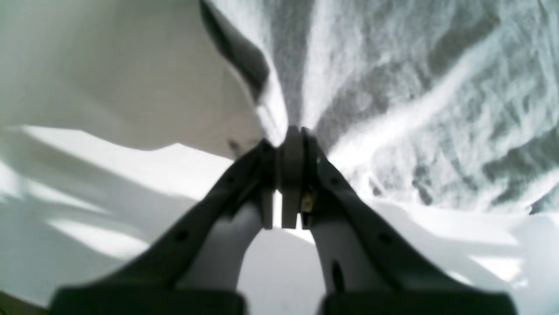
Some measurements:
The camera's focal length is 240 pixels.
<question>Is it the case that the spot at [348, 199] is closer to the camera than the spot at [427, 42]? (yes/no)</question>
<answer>yes</answer>
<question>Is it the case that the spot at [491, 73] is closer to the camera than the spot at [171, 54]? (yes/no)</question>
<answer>no</answer>
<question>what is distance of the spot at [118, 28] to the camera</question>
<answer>It's about 121 mm away.</answer>
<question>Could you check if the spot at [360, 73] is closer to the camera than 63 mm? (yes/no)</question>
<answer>no</answer>
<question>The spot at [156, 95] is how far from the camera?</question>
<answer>It's roughly 123 mm from the lens.</answer>
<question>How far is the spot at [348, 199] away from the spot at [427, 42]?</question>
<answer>Around 124 mm, point to point.</answer>
